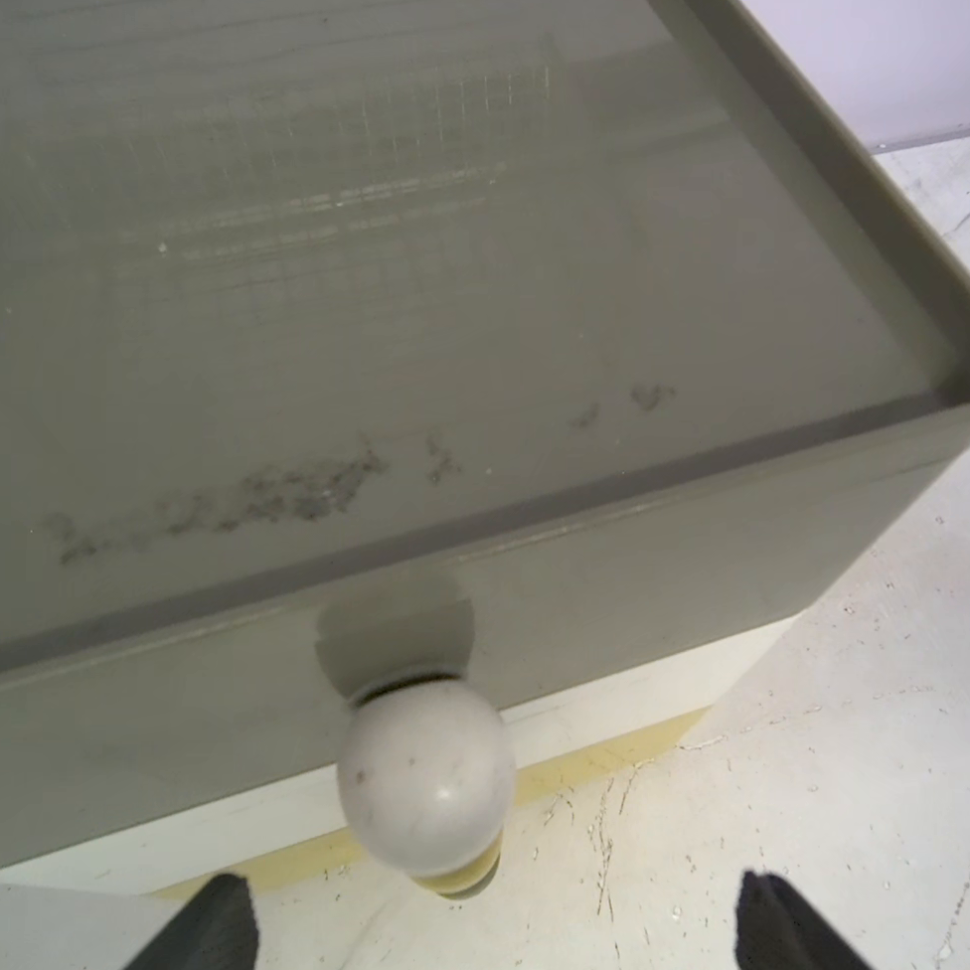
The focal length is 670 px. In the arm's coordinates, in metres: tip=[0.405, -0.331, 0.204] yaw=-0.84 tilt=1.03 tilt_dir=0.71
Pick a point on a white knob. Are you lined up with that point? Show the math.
White knob: at (428, 786)
Where the gripper would land if it went straight down: (493, 954)
Error right in the picture ≈ -0.011 m
Error up in the picture ≈ 0.016 m
Picture right, in the arm's axes = (cos(yaw), sin(yaw)) = (cos(-0.84), sin(-0.84)) = (0.667, -0.745)
Picture up, in the arm's axes = (-sin(yaw), cos(yaw)) = (0.745, 0.667)
Move = error right * picture right + error up * picture up = -0.011 * (0.667, -0.745) + 0.016 * (0.745, 0.667) = (0.005, 0.019) m
New position = tip + move = (0.405, -0.331) + (0.005, 0.019) = (0.410, -0.312) m
Distance to move = sqrt(0.005^2 + 0.019^2) = 0.01965 m
Lined up (within 0.02 m)? 0.01965 < 0.02, so yes
